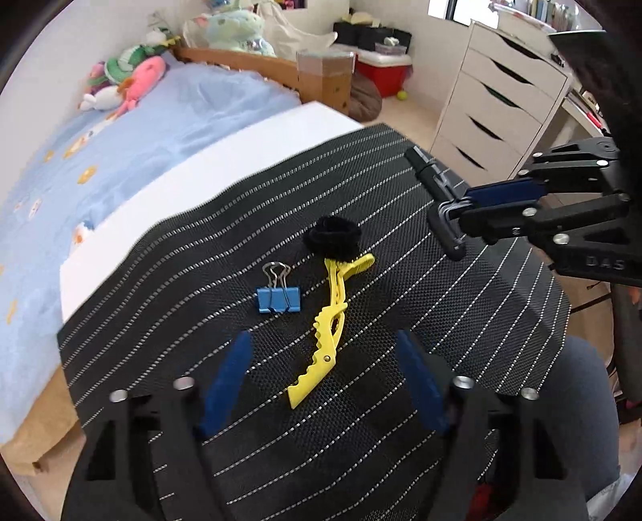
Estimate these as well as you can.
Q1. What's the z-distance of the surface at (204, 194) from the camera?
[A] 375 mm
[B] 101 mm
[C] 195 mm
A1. [C] 195 mm

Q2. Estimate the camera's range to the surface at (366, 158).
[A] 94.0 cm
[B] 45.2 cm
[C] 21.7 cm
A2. [C] 21.7 cm

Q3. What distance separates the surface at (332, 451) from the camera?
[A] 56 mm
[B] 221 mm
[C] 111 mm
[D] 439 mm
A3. [C] 111 mm

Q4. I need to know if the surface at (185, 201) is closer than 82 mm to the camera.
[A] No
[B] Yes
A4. [A] No

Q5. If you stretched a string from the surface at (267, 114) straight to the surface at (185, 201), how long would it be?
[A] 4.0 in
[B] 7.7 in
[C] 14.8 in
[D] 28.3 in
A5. [B] 7.7 in

